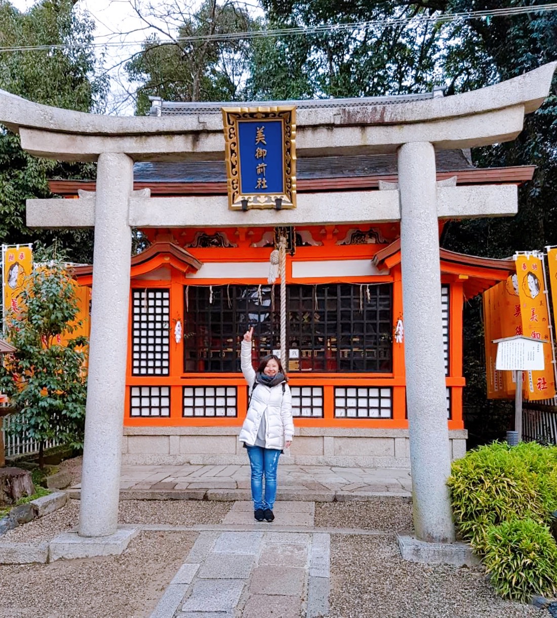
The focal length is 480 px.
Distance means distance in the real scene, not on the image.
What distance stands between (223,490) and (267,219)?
12.1 feet

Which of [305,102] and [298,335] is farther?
[305,102]

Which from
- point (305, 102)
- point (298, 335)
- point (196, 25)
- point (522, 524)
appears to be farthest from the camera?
point (196, 25)

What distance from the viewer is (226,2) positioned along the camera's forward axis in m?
19.7

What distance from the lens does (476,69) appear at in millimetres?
15000

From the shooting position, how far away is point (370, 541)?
15.4 feet

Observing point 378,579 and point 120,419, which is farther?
point 120,419

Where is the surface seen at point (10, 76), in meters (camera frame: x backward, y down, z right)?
(-13.77, -6.70, -7.69)

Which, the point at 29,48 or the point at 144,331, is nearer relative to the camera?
the point at 144,331

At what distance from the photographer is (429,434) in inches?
173

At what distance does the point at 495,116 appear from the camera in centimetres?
454

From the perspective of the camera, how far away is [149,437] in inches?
321

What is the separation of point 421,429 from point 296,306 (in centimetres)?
410

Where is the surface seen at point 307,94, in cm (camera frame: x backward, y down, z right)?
(-1702, -763, 102)

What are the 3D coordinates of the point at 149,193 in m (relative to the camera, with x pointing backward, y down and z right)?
(-4.94, -1.20, -1.33)

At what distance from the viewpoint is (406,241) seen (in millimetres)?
4621

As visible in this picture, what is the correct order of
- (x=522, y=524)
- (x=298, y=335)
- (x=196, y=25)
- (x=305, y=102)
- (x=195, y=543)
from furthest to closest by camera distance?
(x=196, y=25), (x=305, y=102), (x=298, y=335), (x=195, y=543), (x=522, y=524)

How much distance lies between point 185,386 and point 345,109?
536 centimetres

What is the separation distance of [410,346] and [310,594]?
2.27 m

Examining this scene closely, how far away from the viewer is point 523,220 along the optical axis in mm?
12945

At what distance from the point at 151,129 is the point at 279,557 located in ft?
14.0

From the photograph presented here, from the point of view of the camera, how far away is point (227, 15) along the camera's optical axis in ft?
67.7

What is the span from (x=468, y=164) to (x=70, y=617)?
9640 mm
